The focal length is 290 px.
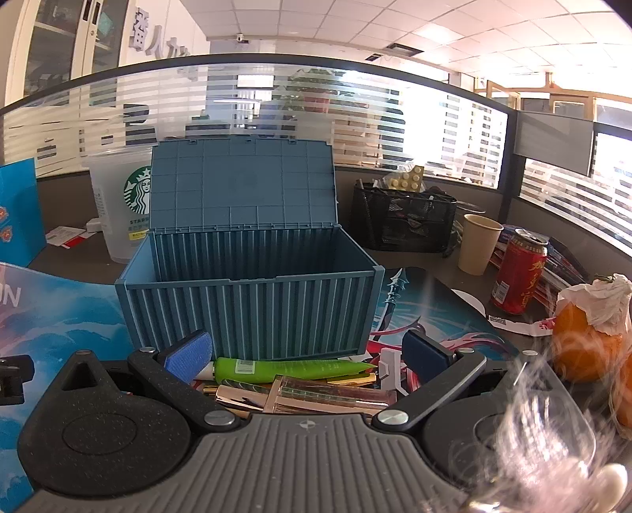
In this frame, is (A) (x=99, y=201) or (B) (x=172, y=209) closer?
(B) (x=172, y=209)

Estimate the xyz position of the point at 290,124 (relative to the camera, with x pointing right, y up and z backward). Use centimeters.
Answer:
(-2.5, 26.0, -51.3)

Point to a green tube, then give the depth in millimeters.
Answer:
(292, 367), 232 millimeters

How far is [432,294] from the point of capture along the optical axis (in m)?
0.39

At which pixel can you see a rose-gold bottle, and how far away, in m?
(316,395), 0.185 m

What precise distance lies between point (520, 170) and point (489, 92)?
4132mm

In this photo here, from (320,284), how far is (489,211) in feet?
1.94

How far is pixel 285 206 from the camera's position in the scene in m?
0.32

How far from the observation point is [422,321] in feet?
1.09

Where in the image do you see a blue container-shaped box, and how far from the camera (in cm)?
(253,312), 22.9 cm

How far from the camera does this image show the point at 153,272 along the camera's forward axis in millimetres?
282

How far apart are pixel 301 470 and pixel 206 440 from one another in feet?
0.06

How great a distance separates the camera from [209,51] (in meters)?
2.92

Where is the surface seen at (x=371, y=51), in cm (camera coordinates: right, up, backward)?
(95.1, 296.0, -328.6)

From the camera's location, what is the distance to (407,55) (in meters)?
3.37

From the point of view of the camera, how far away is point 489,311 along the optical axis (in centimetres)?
35.2

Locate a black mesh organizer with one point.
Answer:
(403, 221)

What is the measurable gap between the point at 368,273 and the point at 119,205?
0.35 m

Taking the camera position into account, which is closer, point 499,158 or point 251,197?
point 251,197

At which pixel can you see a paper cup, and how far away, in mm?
(480,245), 429 mm

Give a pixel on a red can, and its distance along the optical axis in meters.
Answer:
(518, 272), 0.318 meters

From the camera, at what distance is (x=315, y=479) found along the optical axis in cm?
4.0

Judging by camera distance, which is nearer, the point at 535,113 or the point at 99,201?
the point at 99,201
